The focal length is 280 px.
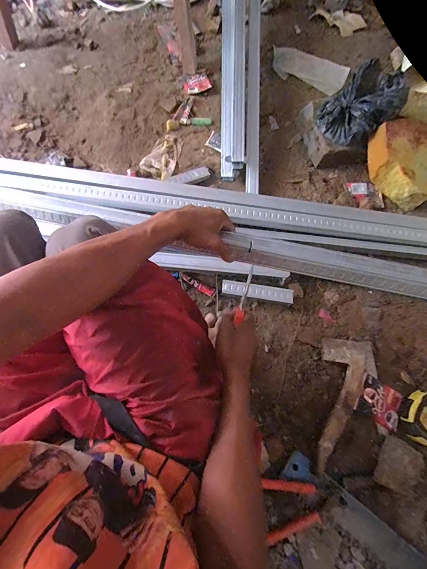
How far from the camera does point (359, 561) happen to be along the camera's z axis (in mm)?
535

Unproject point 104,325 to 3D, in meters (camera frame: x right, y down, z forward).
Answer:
(-0.138, 0.052, 0.354)

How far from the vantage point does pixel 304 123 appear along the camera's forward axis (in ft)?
2.879

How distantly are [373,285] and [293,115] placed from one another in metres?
0.723

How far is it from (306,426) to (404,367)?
291 mm

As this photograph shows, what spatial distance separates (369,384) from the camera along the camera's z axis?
2.116 ft

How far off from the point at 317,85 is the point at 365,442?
1.084 m

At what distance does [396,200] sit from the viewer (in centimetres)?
78.8

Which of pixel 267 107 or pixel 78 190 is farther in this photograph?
pixel 267 107

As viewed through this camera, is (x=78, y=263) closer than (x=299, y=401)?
Yes

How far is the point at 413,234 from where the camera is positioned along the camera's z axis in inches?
27.56

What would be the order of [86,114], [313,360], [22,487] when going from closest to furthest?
[22,487]
[313,360]
[86,114]

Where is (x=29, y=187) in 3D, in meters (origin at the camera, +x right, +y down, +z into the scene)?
(-0.456, -0.240, 0.694)

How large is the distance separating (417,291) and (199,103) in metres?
0.862

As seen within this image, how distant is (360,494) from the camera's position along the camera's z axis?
1.928 ft

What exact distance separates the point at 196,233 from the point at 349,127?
641 millimetres

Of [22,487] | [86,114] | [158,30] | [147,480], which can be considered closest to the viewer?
[22,487]

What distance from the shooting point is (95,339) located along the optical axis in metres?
0.355

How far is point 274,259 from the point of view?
0.459 metres

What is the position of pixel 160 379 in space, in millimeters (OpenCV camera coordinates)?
(-67, 121, 358)

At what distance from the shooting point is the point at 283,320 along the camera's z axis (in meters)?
0.700

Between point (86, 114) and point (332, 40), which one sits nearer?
point (86, 114)

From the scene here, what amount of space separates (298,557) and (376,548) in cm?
15.2
